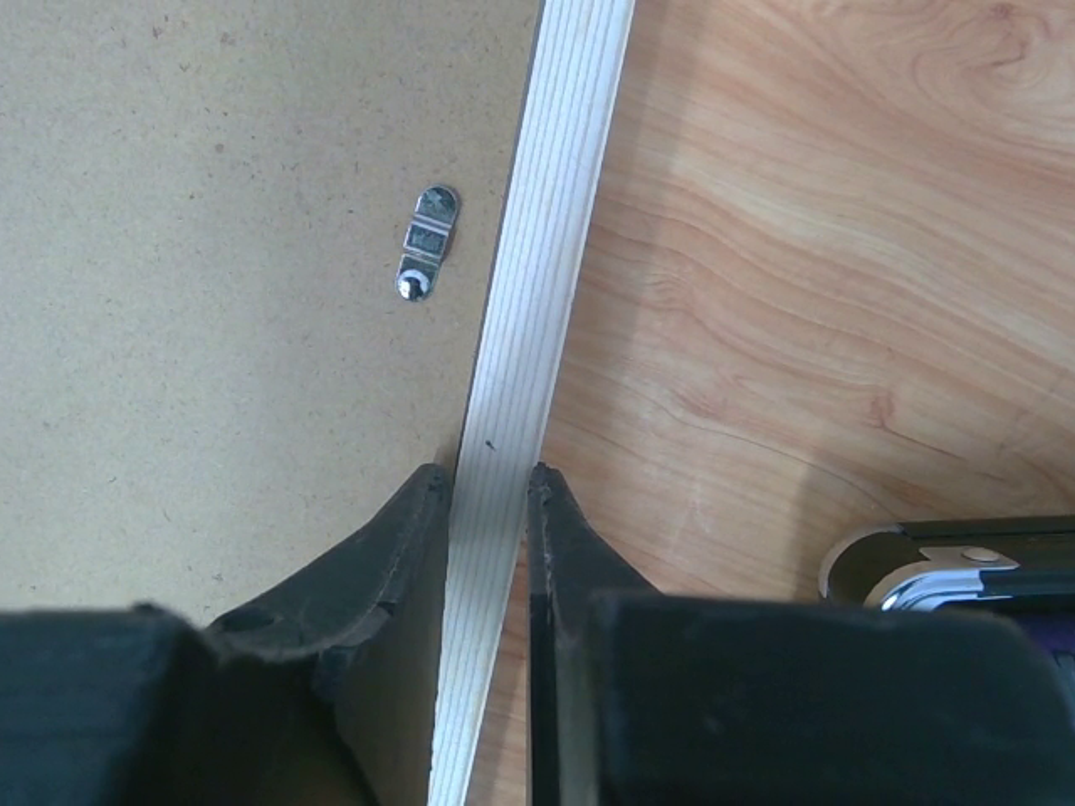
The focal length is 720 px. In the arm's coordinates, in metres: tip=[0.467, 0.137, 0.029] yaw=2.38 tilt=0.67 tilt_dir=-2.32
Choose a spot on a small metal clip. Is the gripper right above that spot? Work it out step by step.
Small metal clip: pixel (437, 205)
Going straight down, the gripper lands at: (477, 485)
Offset right in the image ≈ -0.008 m
Offset up in the image ≈ 0.056 m
Image right, in the arm's axes = (cos(yaw), sin(yaw)) = (cos(2.38), sin(2.38)) = (-0.724, 0.690)
Image up, in the arm's axes = (-sin(yaw), cos(yaw)) = (-0.690, -0.724)
Move = offset right * image right + offset up * image up = -0.008 * (-0.724, 0.690) + 0.056 * (-0.690, -0.724) = (-0.033, -0.046) m
New position = tip + move = (0.467, 0.137) + (-0.033, -0.046) = (0.434, 0.091) m
Length of the move = sqrt((-0.033)^2 + (-0.046)^2) = 0.057 m
Lined up (within 0.02 m)? 0.057 >= 0.02, so no
